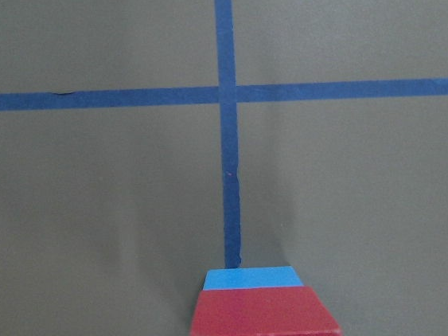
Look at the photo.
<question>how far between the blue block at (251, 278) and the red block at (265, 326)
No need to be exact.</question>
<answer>7 cm</answer>
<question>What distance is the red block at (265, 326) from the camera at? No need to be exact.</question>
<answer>13 cm</answer>
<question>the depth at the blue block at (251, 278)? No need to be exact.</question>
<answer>20 cm</answer>
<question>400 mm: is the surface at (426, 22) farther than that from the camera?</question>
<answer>no</answer>
